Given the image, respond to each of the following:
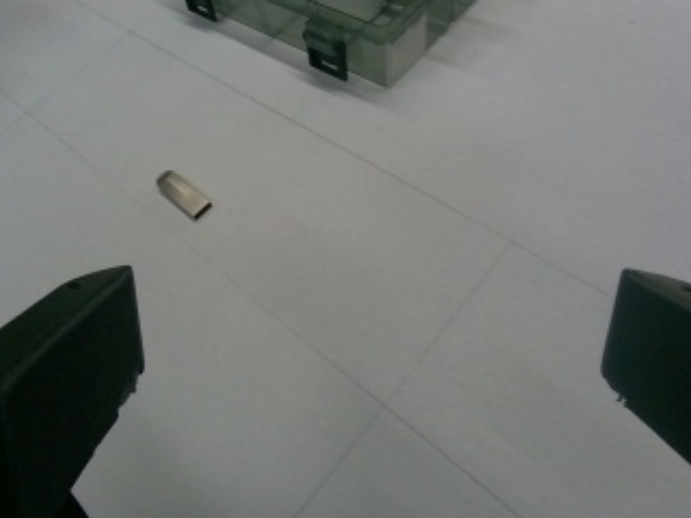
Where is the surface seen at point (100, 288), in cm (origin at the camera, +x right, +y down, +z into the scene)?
(-4.1, 0.5, 7.8)

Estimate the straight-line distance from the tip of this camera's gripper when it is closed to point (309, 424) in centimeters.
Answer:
9.9

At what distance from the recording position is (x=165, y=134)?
0.912 feet

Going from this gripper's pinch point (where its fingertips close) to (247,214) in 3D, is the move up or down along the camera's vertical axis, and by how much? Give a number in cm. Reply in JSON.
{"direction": "up", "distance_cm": 2.9}

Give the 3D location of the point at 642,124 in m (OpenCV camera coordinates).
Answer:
(0.146, -0.066, 0.235)

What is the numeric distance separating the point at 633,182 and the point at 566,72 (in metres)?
0.077

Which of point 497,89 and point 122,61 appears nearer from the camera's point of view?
point 497,89

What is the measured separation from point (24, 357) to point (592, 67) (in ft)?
0.943

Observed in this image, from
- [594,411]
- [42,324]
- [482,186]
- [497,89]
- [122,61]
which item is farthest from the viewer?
[122,61]

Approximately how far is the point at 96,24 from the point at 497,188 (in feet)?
1.042

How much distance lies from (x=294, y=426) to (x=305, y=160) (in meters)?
0.137

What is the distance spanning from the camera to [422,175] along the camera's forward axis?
0.238 metres

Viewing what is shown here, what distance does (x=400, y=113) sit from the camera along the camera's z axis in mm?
259

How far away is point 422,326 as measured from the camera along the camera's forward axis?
20.2cm

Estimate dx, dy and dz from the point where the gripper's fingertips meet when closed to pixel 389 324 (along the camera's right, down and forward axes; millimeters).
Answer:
(14, 22, 91)

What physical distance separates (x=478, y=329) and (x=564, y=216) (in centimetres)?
6.9

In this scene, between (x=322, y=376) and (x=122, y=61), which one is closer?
(x=322, y=376)

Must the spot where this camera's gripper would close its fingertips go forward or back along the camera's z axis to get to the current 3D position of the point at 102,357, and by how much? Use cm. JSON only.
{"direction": "back", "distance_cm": 3.8}

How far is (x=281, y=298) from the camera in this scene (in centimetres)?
21.7

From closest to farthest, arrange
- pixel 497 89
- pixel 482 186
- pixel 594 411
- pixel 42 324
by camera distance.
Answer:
pixel 42 324 → pixel 594 411 → pixel 482 186 → pixel 497 89

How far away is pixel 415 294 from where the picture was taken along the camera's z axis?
209 millimetres

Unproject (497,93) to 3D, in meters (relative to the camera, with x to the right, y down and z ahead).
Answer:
(0.082, -0.089, 0.256)

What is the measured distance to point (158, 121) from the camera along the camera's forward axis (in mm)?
284

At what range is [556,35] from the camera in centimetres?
27.1

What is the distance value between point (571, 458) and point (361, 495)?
3.03 inches

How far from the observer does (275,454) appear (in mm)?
185

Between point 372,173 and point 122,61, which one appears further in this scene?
point 122,61
